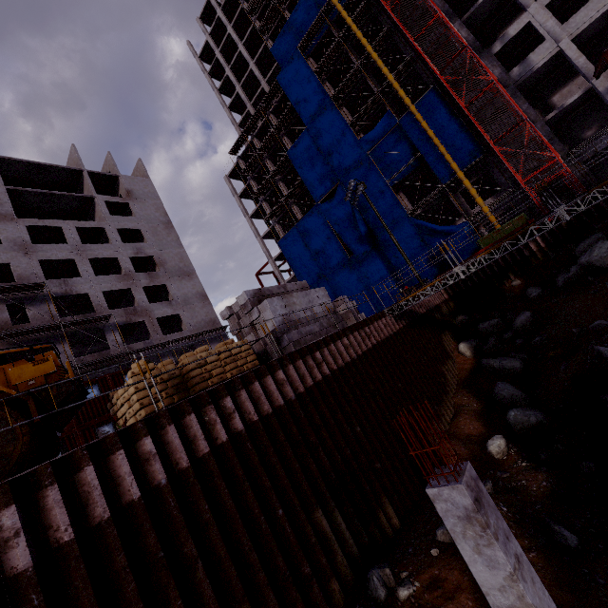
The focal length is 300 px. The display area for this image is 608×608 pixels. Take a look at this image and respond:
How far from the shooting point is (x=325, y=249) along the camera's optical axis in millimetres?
37469

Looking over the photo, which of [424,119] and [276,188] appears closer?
[424,119]

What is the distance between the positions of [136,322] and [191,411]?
28939 mm

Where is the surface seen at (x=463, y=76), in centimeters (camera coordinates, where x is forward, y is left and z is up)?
(2809, -1471, 2103)

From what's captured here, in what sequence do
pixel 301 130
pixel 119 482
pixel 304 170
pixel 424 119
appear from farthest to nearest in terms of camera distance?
pixel 301 130, pixel 304 170, pixel 424 119, pixel 119 482

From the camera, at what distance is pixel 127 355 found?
2888 centimetres

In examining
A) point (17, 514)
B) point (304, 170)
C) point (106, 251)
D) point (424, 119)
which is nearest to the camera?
point (17, 514)

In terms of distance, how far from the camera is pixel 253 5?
43.7m

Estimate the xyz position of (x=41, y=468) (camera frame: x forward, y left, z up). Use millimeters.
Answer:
(4836, 4179, -2622)

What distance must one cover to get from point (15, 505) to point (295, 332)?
325 inches

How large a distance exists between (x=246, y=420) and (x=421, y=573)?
519 centimetres

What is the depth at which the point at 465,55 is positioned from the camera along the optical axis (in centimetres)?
2736

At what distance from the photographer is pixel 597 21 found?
2311cm

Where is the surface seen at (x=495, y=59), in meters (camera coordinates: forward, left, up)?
(26.41, -16.63, 21.25)

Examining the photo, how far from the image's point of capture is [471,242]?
91.7ft

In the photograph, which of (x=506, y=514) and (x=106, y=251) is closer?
(x=506, y=514)

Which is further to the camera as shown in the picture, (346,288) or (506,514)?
(346,288)

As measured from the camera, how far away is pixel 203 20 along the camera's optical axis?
52.7 m

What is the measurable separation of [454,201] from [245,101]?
3787cm

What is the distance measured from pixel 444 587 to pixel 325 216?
34328 millimetres

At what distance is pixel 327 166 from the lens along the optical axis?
3553cm

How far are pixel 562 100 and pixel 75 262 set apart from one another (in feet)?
162

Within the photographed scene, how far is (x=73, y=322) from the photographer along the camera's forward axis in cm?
2653
